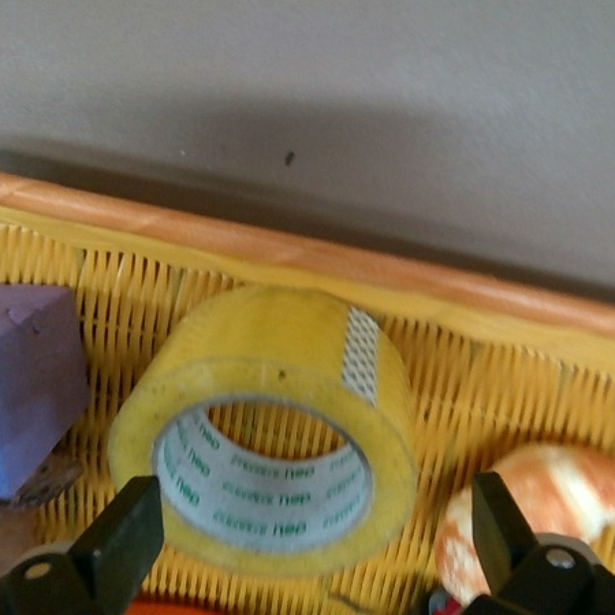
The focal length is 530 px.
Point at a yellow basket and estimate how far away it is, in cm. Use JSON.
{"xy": [515, 365], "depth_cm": 22.3}
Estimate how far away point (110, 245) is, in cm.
21.4
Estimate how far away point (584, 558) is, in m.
0.103
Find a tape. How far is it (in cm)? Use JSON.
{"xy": [245, 511], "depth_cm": 21.5}
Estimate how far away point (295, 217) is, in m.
0.225
